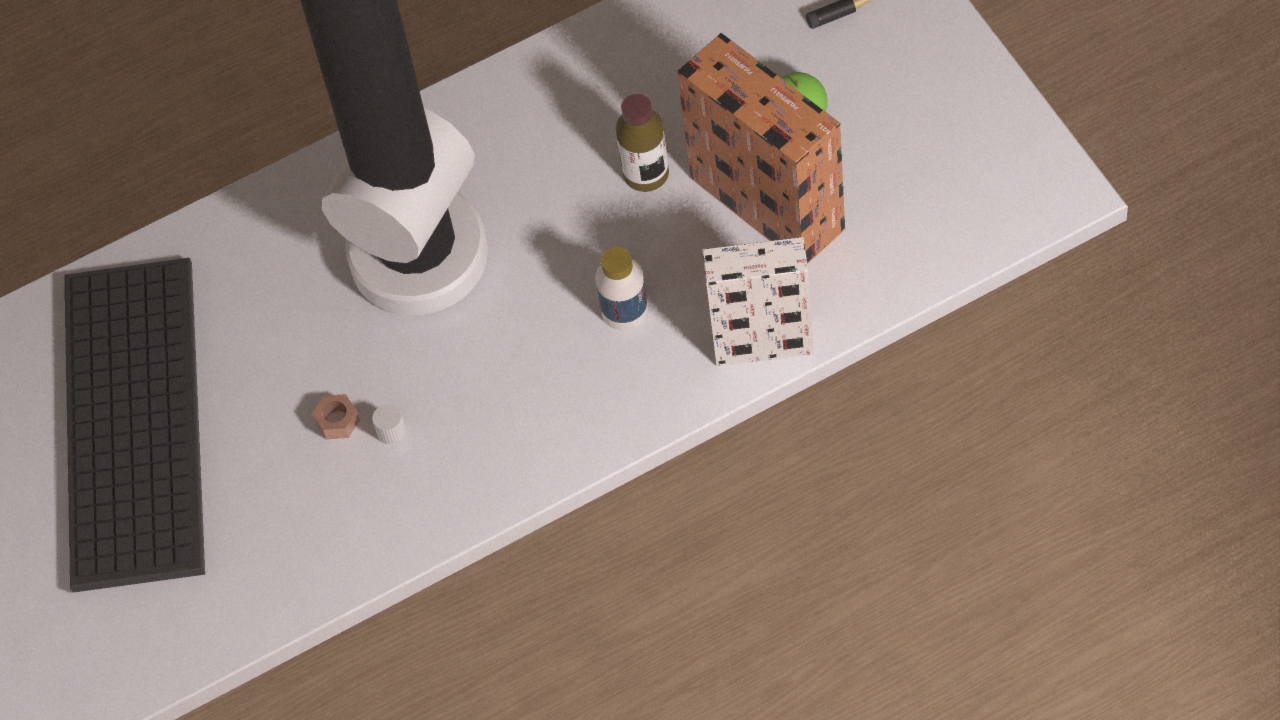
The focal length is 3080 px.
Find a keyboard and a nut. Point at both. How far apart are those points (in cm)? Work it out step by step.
Keyboard: at (132, 426), depth ≈ 304.2 cm
Nut: at (333, 406), depth ≈ 304.2 cm
Offset in the image plane ≈ 20.0 cm
Depth offset = 304.2 - 304.2 = 0.0 cm
Distance = √(offset in the image plane² + depth offset²) = √(20.0² + 0.0²) = 20.0 cm
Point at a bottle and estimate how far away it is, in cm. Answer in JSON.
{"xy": [621, 290], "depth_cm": 300.8}
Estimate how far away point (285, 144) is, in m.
4.05
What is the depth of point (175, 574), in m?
2.96
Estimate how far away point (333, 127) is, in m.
4.06
